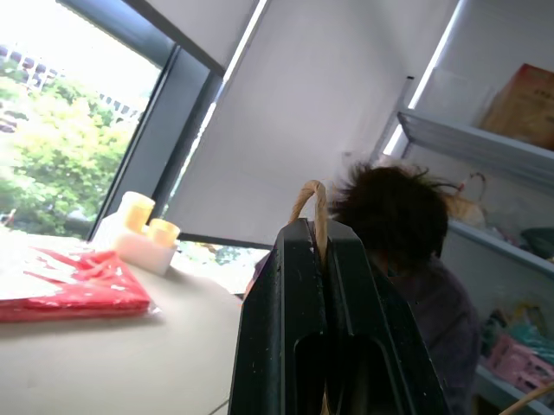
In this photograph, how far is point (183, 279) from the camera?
0.70 meters

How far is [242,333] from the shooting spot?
0.06m

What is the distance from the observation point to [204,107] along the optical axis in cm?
102.7

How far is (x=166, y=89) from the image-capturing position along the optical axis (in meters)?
1.07

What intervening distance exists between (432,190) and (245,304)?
31.44 inches

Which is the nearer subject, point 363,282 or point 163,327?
point 363,282

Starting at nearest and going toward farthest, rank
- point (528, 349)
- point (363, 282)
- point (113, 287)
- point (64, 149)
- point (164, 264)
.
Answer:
point (363, 282)
point (113, 287)
point (164, 264)
point (64, 149)
point (528, 349)

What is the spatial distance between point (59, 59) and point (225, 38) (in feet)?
1.48

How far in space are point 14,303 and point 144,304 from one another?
166 millimetres

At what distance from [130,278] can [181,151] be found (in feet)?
1.85

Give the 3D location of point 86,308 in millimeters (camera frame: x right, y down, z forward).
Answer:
(-240, 127, 426)

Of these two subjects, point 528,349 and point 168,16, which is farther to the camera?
point 528,349

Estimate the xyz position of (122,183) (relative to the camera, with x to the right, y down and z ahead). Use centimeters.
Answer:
(-48.3, -7.6, 106.7)

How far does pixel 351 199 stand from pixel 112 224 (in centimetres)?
51.4

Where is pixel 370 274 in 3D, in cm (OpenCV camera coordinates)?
(1.9, 1.3, 6.8)

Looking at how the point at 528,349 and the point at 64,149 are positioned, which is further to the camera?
the point at 528,349

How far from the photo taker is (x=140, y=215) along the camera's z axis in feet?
2.21

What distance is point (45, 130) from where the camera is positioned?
95.2 centimetres

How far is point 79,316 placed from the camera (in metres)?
0.42

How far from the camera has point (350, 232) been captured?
8.0 cm

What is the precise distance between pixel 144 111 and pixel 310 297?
1146mm

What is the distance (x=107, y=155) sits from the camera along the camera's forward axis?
109.4cm

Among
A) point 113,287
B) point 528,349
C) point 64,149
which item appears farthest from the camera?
point 528,349
